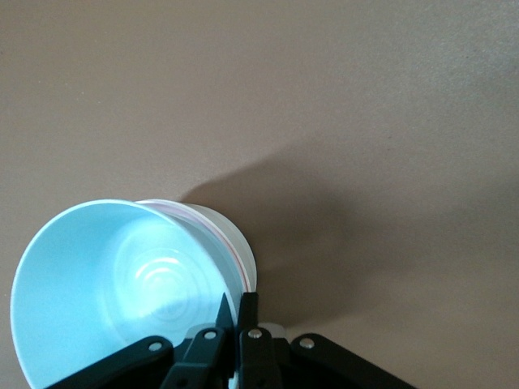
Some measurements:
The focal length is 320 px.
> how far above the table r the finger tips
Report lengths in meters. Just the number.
0.052
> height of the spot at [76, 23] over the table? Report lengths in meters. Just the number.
0.000
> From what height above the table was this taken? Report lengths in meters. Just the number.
0.199
